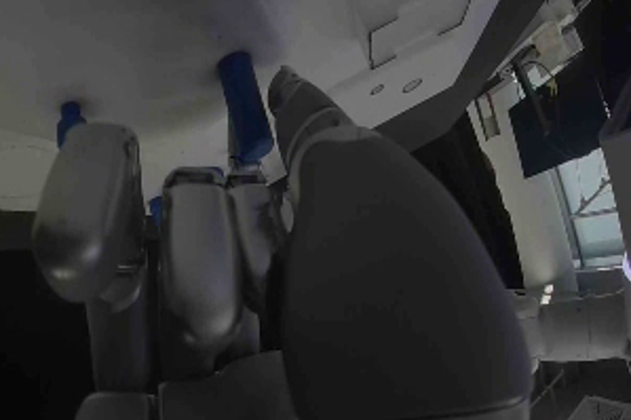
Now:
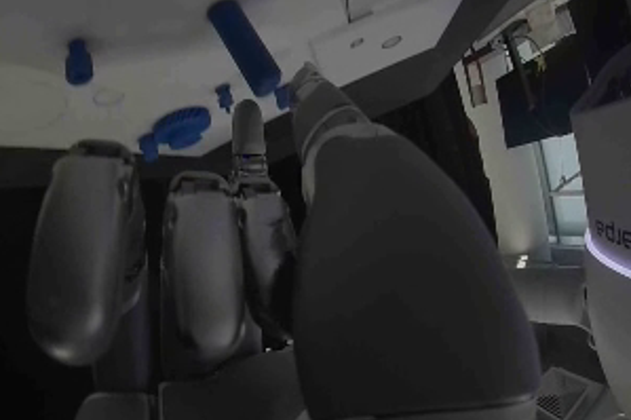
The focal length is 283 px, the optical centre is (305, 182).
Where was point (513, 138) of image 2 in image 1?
[530, 167]
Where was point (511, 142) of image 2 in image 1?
[528, 172]
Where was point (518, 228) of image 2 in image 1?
[541, 259]
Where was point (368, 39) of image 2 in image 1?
[388, 84]
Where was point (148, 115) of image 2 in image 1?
[153, 183]
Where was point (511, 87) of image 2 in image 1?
[524, 115]
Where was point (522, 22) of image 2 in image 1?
[530, 48]
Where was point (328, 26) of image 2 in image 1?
[347, 74]
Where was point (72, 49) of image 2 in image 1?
[66, 113]
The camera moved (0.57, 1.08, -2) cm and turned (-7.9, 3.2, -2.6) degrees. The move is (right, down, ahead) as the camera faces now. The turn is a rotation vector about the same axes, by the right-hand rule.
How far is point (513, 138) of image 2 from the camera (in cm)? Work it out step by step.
Match in image 1: (530, 167)
Lens distortion: too large to triangulate
Depth ≈ 164.7 cm
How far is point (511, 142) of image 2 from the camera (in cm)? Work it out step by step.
Match in image 1: (528, 172)
Lens distortion: too large to triangulate
Depth ≈ 165.8 cm
